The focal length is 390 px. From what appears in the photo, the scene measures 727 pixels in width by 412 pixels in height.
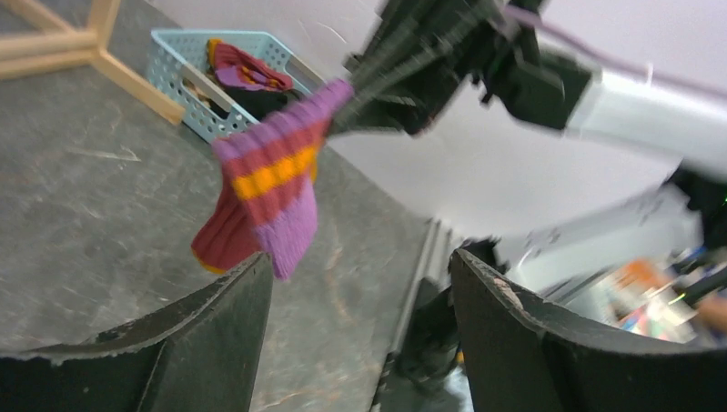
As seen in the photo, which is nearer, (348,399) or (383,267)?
(348,399)

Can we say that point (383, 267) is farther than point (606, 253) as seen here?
Yes

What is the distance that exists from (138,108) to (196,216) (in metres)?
0.19

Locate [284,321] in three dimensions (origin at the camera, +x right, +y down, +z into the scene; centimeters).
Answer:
(-8.4, 12.2, 41.5)

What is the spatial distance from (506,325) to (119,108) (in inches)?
21.51

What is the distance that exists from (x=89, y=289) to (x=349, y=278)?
292 mm

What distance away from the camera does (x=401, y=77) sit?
24.3 centimetres

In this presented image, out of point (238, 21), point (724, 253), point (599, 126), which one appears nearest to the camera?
point (599, 126)

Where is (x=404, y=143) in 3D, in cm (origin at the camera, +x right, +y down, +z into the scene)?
(7.9, -12.0, 75.8)

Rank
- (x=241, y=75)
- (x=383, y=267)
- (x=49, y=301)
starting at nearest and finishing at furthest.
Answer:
(x=49, y=301) → (x=383, y=267) → (x=241, y=75)

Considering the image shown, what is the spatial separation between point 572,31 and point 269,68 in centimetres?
50.8

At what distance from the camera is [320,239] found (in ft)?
1.80

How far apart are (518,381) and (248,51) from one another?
0.76 metres

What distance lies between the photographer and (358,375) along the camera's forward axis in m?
0.42

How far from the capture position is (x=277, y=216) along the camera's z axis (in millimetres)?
197

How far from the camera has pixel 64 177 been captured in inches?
15.02

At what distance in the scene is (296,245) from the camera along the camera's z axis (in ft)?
0.71

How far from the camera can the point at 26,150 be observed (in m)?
0.38

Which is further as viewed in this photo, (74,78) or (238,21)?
(238,21)

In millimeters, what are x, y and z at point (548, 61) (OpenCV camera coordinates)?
(143, -112, 304)

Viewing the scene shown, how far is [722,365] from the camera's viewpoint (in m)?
0.04

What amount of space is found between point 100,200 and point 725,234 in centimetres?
60.3

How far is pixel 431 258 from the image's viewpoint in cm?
68.7
